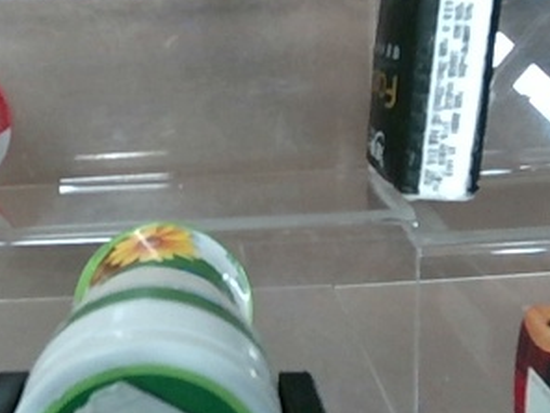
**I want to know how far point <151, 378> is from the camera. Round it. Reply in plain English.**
The distance between the lens and point <151, 378> is 0.13 meters.

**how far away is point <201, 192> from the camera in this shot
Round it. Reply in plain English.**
Looking through the camera, point <201, 192> is about 0.35 meters away.

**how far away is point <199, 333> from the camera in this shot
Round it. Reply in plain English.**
Relative to the camera, point <199, 333> sits at a depth of 0.14 meters.

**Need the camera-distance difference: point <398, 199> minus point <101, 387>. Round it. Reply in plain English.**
Along the viewing axis, point <398, 199> lies beyond point <101, 387> by 0.11 meters.

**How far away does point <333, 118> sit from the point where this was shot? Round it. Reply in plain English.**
From where the picture was taken, point <333, 118> is about 0.37 meters away.

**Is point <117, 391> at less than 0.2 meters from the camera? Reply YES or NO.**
YES

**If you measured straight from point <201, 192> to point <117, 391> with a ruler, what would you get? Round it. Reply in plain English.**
The real-world distance between point <201, 192> and point <117, 391> is approximately 0.23 meters.

